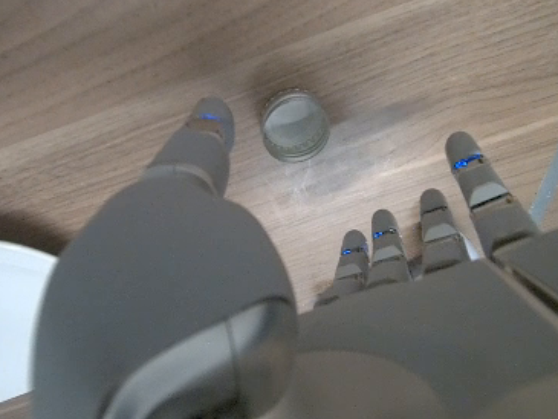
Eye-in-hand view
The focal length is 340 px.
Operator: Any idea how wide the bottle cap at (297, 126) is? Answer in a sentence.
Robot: From the image, the width of the bottle cap at (297, 126) is estimated at 4.1 cm.
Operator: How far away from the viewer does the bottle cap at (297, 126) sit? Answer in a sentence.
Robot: From where the picture was taken, the bottle cap at (297, 126) is about 20.3 cm away.
